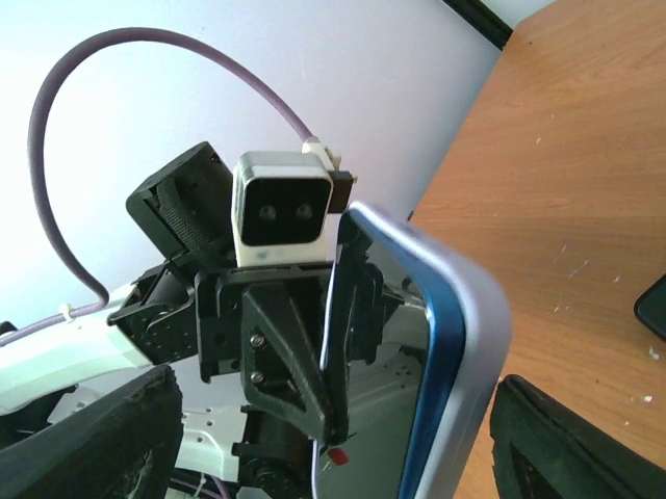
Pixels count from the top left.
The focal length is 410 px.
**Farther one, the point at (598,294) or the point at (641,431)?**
The point at (598,294)

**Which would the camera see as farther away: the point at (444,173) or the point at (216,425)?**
The point at (444,173)

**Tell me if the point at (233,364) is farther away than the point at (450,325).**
Yes

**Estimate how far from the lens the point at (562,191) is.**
Roughly 42.6 cm

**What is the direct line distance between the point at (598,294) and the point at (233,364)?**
Roughly 29.5 cm

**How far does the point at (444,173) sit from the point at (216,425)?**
Roughly 51.4 cm

